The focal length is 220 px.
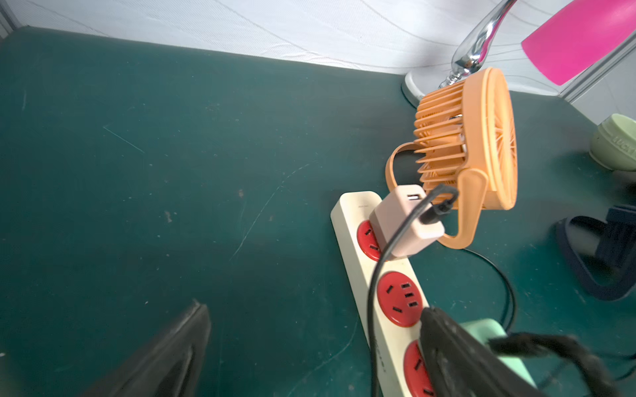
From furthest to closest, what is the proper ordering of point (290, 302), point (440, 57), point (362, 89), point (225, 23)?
point (440, 57) → point (362, 89) → point (225, 23) → point (290, 302)

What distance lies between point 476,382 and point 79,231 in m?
0.244

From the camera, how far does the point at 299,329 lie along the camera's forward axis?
6.45 inches

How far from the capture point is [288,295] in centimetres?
17.5

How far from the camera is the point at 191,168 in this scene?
217mm

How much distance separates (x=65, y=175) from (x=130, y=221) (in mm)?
70

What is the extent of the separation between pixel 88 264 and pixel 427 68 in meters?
0.561

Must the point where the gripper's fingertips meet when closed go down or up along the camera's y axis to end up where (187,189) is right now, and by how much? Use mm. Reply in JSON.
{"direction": "up", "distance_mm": 53}

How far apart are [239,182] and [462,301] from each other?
237mm

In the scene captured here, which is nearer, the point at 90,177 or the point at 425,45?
the point at 90,177

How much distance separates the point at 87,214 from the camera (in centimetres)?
17.3

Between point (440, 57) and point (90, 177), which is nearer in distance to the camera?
point (90, 177)

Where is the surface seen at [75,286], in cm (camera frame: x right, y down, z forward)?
(-15.9, 5.9, 14.7)

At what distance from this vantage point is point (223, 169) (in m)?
0.225

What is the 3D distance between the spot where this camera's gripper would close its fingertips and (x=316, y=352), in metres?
0.084

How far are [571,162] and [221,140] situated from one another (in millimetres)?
604

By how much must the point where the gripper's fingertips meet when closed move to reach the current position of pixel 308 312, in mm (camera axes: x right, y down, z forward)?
(-5, 36, 76)

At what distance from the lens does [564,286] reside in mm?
246

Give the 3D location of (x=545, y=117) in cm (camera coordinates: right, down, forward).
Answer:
(52.3, -15.8, 50.2)

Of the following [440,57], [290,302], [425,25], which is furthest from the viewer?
[440,57]

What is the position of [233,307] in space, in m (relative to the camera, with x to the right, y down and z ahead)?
(-0.059, 0.078, 0.161)

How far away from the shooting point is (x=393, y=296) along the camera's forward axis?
0.163 metres

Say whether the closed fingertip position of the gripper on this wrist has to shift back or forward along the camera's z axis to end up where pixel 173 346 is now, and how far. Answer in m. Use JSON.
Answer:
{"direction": "back", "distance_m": 0.019}

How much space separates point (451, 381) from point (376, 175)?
0.213m

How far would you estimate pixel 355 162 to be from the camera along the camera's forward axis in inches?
10.90

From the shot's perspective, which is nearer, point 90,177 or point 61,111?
point 90,177

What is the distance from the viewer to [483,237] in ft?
0.847
